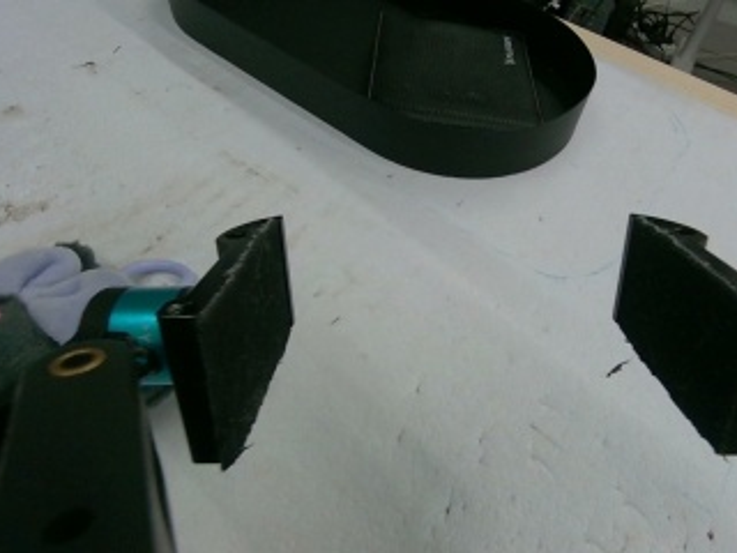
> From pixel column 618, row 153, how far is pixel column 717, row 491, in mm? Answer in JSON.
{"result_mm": 184}
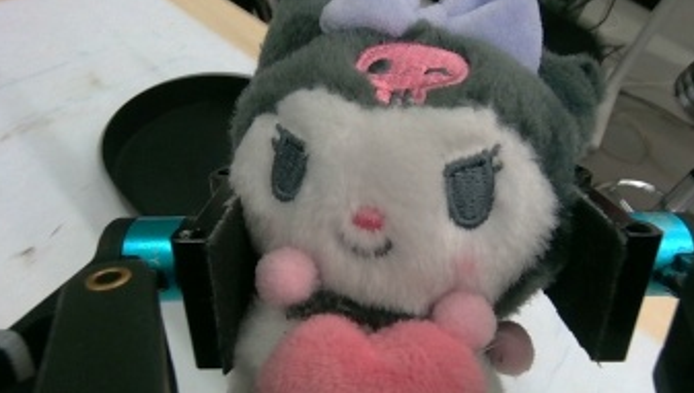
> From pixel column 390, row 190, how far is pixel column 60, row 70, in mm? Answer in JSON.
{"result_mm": 430}
